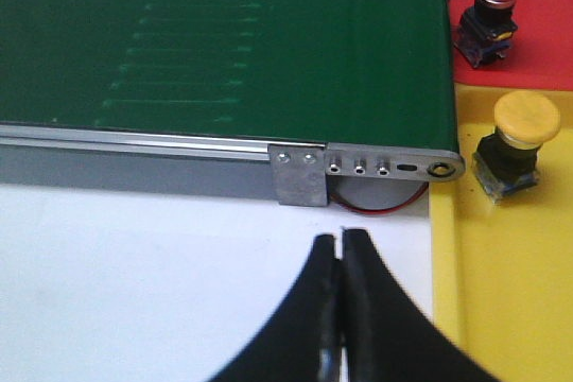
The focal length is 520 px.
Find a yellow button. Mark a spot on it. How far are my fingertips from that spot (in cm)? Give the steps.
Where the fingertips would meet: pixel (349, 273), depth ≈ 11.7 cm
Yellow button: pixel (526, 116), depth ≈ 30.5 cm
Forward = object depth - fingertip depth = 30.5 - 11.7 = 18.8 cm
Right of the fingertips ≈ 10.8 cm
Down from the fingertips ≈ -4.0 cm
Straight-line distance = √(forward² + right² + down²) = √(18.8² + 10.8² + (-4.0)²) = 22.0 cm
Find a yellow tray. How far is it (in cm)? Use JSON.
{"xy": [557, 277], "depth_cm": 32.6}
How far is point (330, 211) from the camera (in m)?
0.36
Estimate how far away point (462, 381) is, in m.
0.06
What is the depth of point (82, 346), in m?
0.30
